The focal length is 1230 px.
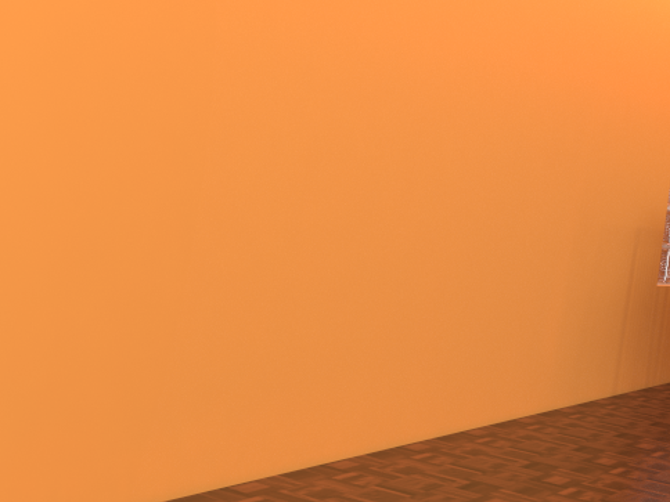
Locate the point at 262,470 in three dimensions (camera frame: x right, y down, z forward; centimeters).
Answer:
(-17, 51, 286)

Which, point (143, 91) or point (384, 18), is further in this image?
point (384, 18)

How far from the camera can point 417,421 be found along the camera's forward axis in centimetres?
355

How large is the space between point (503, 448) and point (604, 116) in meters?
1.56

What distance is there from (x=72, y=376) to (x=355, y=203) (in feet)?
3.37

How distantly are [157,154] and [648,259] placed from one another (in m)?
3.47

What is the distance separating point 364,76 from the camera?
3.02 m

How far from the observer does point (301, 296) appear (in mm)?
2905

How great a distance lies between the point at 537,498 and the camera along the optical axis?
303cm

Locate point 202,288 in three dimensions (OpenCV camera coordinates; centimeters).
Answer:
(-27, 8, 256)

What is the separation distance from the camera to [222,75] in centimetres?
252

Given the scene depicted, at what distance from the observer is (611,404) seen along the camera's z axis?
4900 millimetres

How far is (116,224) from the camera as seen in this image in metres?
2.30

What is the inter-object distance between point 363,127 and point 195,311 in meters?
0.75

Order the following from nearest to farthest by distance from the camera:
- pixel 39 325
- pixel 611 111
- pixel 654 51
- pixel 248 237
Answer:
pixel 39 325 → pixel 248 237 → pixel 611 111 → pixel 654 51

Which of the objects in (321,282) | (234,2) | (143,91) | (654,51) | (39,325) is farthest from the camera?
(654,51)

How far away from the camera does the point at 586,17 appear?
432 centimetres

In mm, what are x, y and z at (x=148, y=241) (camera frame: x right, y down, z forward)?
(-361, -19, 2391)

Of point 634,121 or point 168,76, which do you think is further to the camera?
point 634,121

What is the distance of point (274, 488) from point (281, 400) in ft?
0.71

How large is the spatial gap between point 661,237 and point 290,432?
3.05 meters

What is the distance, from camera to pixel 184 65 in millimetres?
2410

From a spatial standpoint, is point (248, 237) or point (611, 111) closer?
point (248, 237)
